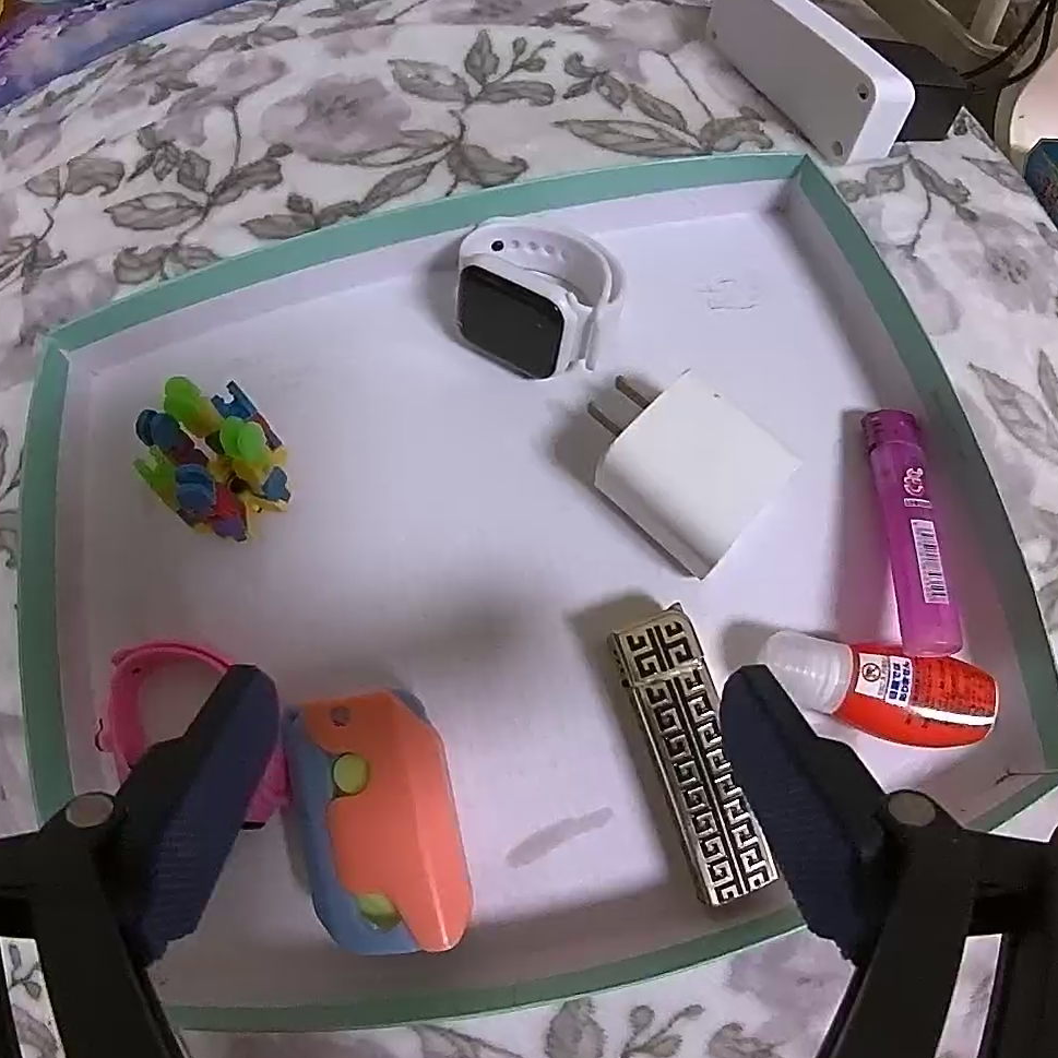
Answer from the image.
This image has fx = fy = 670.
Ranking the tray at (x=444, y=551) and the red glue bottle at (x=888, y=693) by distance from the camera, which comes out farther?
the tray
For a two-finger grasp, how wide is the smartwatch at (x=536, y=299)?
4.8 cm
Distance of the smartwatch at (x=536, y=299) from the lens?
18.3 cm
